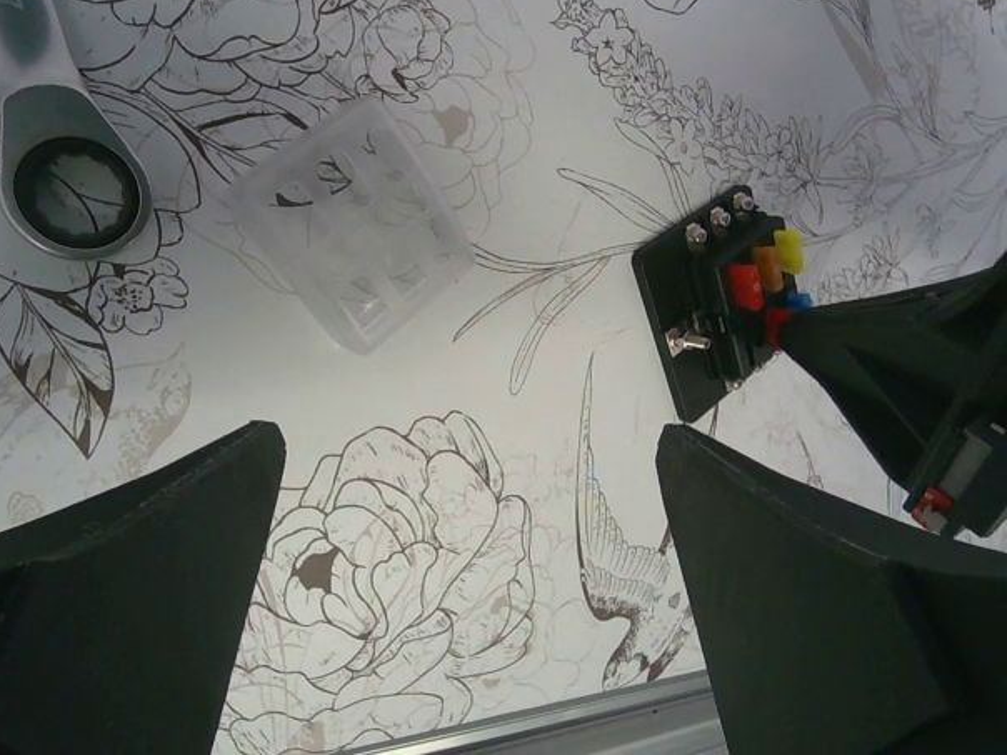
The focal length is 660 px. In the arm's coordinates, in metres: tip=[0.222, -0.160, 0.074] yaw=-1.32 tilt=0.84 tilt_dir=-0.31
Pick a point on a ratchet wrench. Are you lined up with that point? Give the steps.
Ratchet wrench: at (57, 155)
Going straight down, the gripper lands at: (342, 375)
Offset right in the image ≈ -0.072 m
Offset up in the image ≈ 0.064 m
Image right, in the arm's axes = (cos(yaw), sin(yaw)) = (cos(-1.32), sin(-1.32)) = (0.248, -0.969)
Image up, in the arm's axes = (-sin(yaw), cos(yaw)) = (0.969, 0.248)
Move = offset right × image right + offset up × image up = -0.072 × (0.248, -0.969) + 0.064 × (0.969, 0.248) = (0.044, 0.086) m
Goal = tip + move = (0.222, -0.160) + (0.044, 0.086) = (0.266, -0.074) m
Distance to move = √(0.044² + 0.086²) = 0.097 m
Lined up (within 0.02 m)? 0.097 ≥ 0.02, so no
